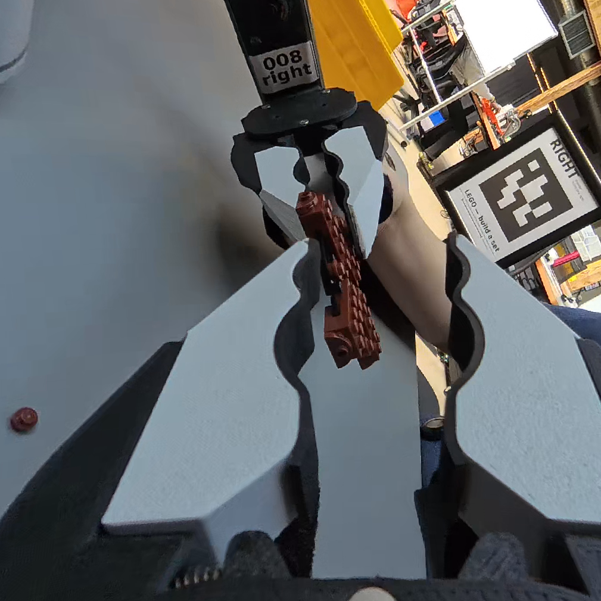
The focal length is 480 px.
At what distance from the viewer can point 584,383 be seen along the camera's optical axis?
7.6 centimetres

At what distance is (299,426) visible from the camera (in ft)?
0.256

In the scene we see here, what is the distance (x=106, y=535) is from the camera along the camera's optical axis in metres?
0.069

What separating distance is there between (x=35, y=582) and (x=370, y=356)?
15.4 centimetres

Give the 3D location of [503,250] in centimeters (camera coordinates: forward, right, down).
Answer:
(99.5, 45.9, -11.2)

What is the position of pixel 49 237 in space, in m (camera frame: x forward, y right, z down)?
(0.234, -0.105, -0.028)

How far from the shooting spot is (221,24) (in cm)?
45.3

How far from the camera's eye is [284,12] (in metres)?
0.273

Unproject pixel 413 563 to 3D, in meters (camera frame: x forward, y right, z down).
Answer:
(0.362, 0.091, 0.200)

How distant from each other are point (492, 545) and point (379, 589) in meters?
0.016

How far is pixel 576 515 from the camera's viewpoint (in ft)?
0.192

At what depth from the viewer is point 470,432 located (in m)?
0.072

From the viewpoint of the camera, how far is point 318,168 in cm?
30.1

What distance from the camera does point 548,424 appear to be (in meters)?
0.070
